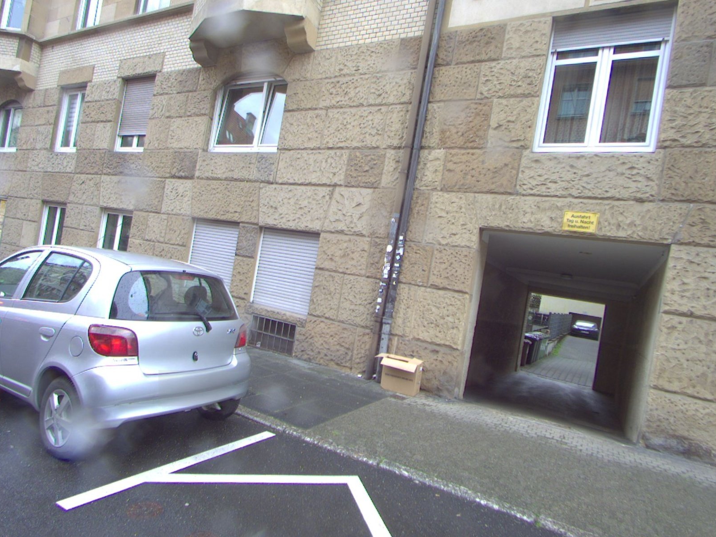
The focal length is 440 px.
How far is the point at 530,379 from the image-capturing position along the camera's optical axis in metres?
13.4

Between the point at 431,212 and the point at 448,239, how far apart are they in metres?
0.48

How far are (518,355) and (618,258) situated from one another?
8142 millimetres

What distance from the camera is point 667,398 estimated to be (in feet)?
16.6

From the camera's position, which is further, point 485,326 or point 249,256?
point 485,326

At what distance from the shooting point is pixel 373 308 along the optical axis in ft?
22.7

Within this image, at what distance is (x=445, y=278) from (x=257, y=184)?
4045mm

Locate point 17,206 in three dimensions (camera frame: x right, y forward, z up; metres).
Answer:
(-10.18, 12.93, 1.78)

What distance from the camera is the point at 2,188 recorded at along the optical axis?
44.3 ft

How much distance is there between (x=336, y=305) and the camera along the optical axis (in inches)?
285

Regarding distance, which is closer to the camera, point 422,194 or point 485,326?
point 422,194

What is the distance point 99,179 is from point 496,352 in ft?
35.8

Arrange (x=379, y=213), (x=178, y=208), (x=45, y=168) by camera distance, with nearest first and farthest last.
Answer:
(x=379, y=213)
(x=178, y=208)
(x=45, y=168)

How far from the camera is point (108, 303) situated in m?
3.13

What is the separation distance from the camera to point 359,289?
7.05m

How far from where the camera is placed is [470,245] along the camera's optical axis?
631 centimetres

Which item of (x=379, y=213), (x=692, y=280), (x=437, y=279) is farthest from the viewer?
(x=379, y=213)

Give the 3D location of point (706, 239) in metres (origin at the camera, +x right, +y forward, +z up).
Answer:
(3.88, 5.05, 0.31)

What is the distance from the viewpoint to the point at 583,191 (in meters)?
5.70

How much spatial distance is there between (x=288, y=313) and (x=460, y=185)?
3.59 metres

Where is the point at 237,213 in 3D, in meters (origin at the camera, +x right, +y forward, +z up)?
(-2.34, 8.55, 1.03)

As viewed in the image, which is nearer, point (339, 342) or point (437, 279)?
point (437, 279)

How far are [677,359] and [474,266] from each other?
250 centimetres
